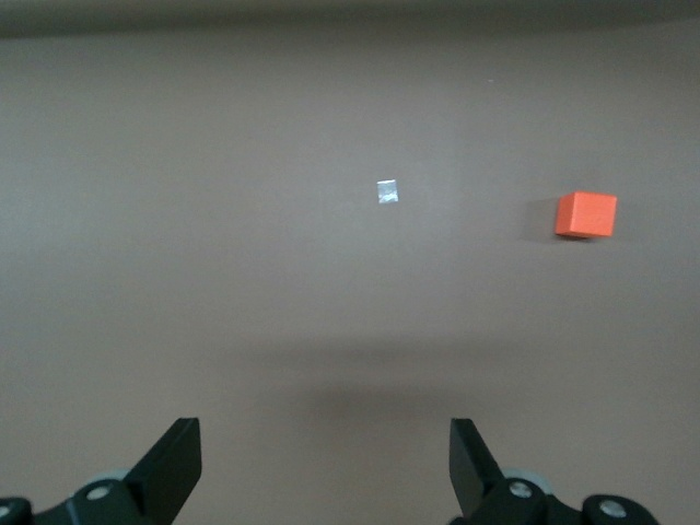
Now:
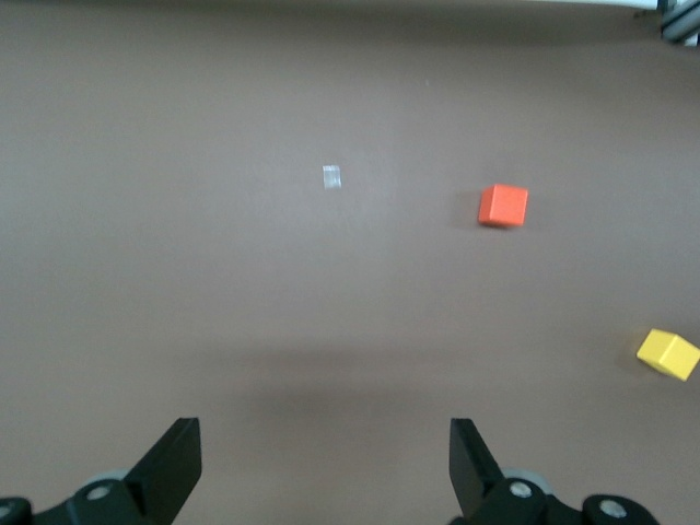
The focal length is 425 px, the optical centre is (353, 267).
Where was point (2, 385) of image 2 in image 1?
[65, 412]
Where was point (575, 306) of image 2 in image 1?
[680, 329]
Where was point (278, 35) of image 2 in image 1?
[325, 42]
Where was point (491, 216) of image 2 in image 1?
[571, 226]
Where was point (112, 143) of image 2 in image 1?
[160, 168]
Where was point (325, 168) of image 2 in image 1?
[380, 183]
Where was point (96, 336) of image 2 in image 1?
[150, 364]
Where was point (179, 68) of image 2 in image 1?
[225, 85]
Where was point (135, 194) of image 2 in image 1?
[184, 218]
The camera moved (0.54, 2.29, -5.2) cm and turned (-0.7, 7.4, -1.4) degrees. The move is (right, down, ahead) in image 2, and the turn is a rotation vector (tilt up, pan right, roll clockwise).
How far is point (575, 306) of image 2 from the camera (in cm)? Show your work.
Match in image 1: (680, 329)
Lens distortion: small
Corrected for the turn = (680, 329) rotated by (0.7, -7.4, 1.4) degrees = (598, 325)
Shift in x = 598 − 575 = 23 px
Pixels from centre = 598 − 353 = 245 px
Depth = (focal length × move right − pixels from centre × move ahead) ÷ shift = (425 × 0.54 − 245 × (-5.2)) ÷ 23 = (229.5 − (-1274)) ÷ 23 = 1503.5 ÷ 23 = 65.4 cm
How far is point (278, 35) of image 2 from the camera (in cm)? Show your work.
Match in image 1: (325, 42)
Lens distortion: small
Corrected for the turn = (325, 42) rotated by (0.7, -7.4, 1.4) degrees = (274, 30)
Shift in y = 30 − 35 = -5 px, too small to triangulate
Depth by eye ≈ 59.3 cm
